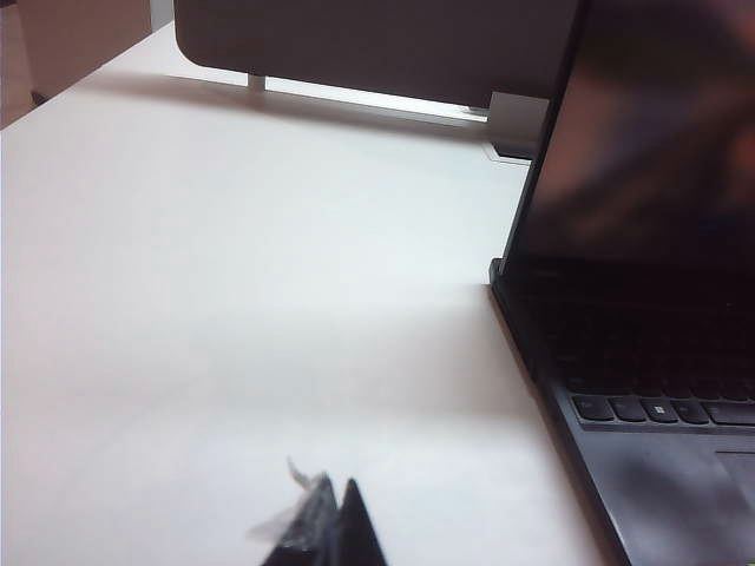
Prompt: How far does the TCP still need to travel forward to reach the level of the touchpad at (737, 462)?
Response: Roughly 133 millimeters ahead of the tips.

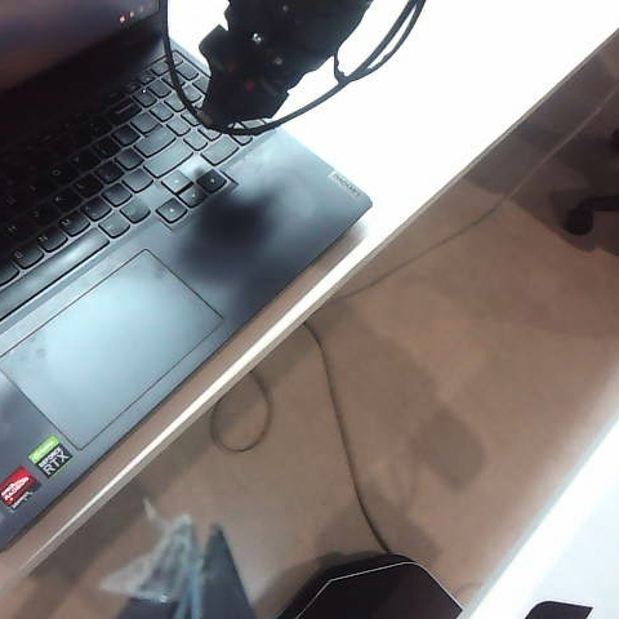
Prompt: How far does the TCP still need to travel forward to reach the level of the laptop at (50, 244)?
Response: Roughly 297 millimeters ahead of the tips.

